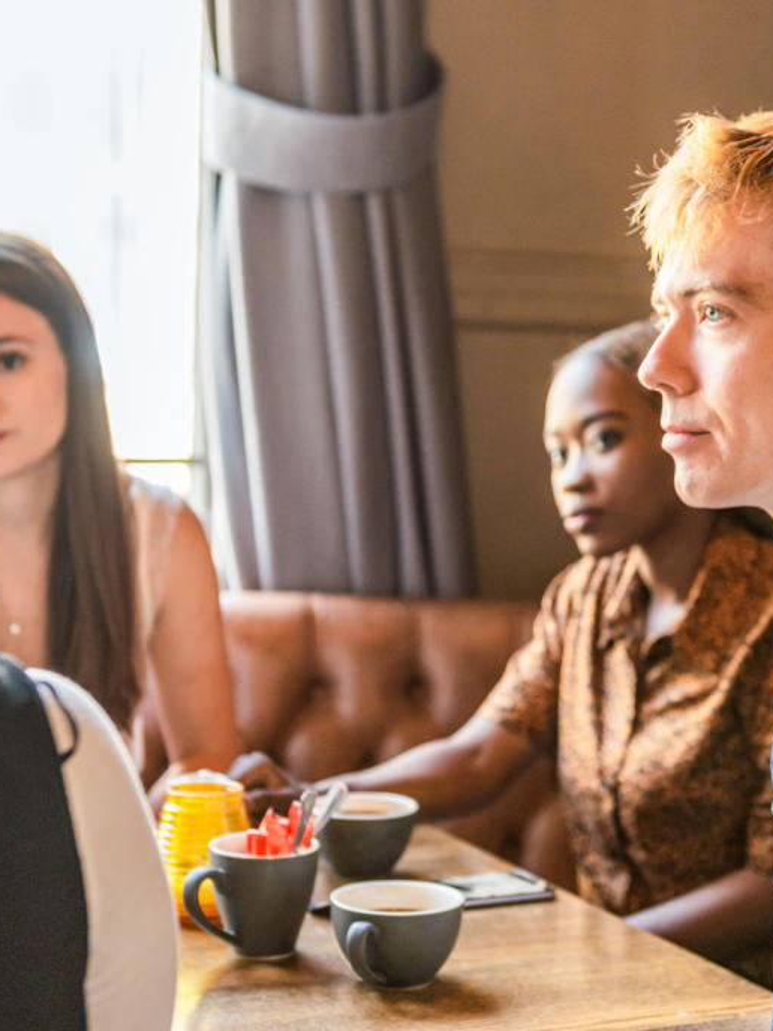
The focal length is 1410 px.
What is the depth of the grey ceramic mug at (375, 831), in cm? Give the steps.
Edge pixels: (319, 836), (412, 835)
Real size across the line of sight ~ 9.4 cm
Apparent size = sqrt((412 - 319)**2 + (836 - 835)**2) = 93 px
Distance from the camera = focal length * real size / apparent size = 1410 * 9.4 / 93 = 142.5 cm
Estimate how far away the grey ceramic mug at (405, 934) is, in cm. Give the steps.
Edge pixels: (330, 919), (463, 919)
Real size across the line of sight ~ 10.2 cm
Apparent size = 463 - 330 = 133 px
Distance from the camera = focal length * real size / apparent size = 1410 * 10.2 / 133 = 108.1 cm
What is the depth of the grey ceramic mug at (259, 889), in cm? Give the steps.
Edge pixels: (182, 891), (314, 891)
Real size across the line of sight ~ 10.8 cm
Apparent size = 314 - 182 = 132 px
Distance from the camera = focal length * real size / apparent size = 1410 * 10.8 / 132 = 115.4 cm
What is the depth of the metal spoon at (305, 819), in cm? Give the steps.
Edge pixels: (311, 787), (294, 852)
Real size across the line of sight ~ 6.2 cm
Apparent size = sqrt((311 - 294)**2 + (852 - 787)**2) = 67 px
Distance from the camera = focal length * real size / apparent size = 1410 * 6.2 / 67 = 130.5 cm
